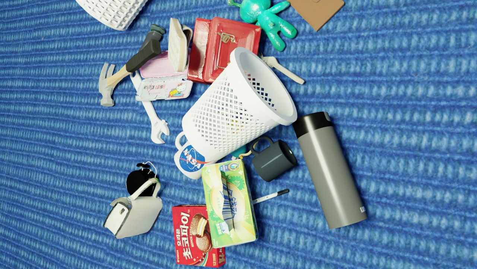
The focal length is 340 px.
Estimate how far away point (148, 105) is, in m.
1.038
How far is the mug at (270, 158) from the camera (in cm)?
79.9
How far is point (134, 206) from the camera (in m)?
0.912
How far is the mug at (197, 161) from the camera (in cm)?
89.8
